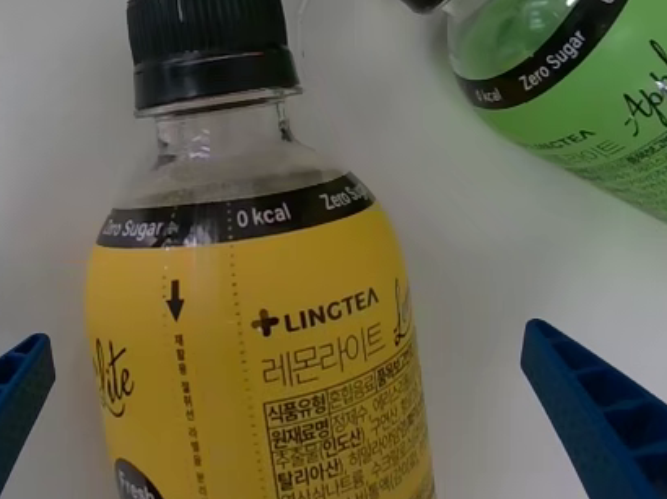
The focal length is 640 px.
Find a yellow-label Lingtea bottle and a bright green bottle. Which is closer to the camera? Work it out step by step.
Yellow-label Lingtea bottle: pixel (269, 420), depth ≈ 9.9 cm
Bright green bottle: pixel (583, 62), depth ≈ 12.4 cm
Depths: 9.9 < 12.4
Closer: yellow-label Lingtea bottle
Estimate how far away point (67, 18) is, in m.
0.147
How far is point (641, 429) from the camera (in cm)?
11.1
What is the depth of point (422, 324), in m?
0.178
